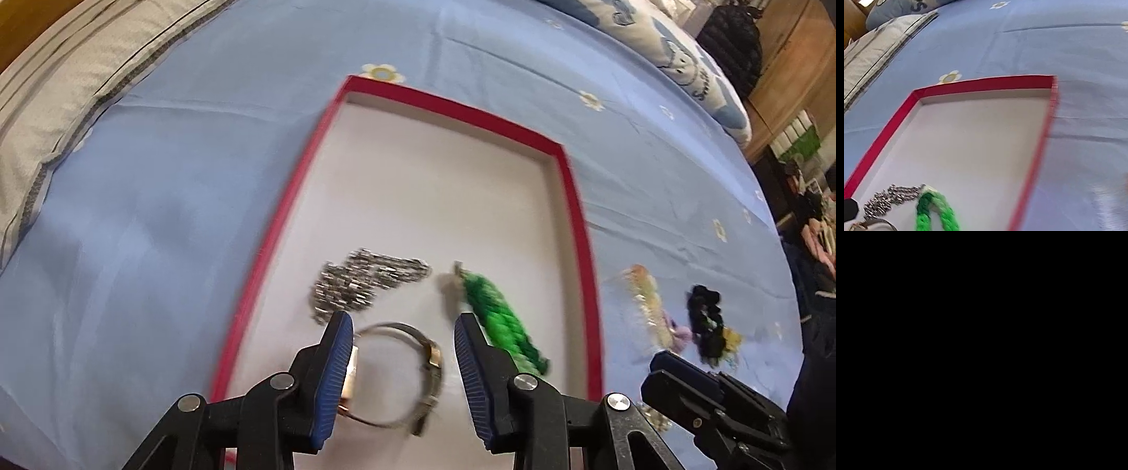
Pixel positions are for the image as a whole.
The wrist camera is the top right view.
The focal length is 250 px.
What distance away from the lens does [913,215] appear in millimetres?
217

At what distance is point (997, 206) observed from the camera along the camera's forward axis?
19.5 centimetres

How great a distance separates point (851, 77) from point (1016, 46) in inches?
16.08

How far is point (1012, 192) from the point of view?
0.201m

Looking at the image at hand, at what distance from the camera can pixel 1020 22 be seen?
46.6cm

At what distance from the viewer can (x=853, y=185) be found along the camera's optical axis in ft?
0.852

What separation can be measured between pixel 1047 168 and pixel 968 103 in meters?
0.152

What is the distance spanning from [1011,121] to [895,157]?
151mm

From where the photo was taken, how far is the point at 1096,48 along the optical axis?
0.319 meters

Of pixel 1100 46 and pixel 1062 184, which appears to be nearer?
pixel 1062 184

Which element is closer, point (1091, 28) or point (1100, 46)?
point (1100, 46)

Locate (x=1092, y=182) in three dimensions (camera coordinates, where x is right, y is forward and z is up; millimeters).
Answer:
(87, 181, -48)

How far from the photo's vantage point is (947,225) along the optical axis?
0.185m

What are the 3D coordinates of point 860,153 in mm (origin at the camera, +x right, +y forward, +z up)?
(-195, 352, -50)

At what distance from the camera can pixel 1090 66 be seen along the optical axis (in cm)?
29.3

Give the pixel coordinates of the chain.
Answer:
(892,199)

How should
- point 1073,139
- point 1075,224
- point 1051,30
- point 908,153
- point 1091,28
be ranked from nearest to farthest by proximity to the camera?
1. point 1075,224
2. point 1073,139
3. point 908,153
4. point 1091,28
5. point 1051,30
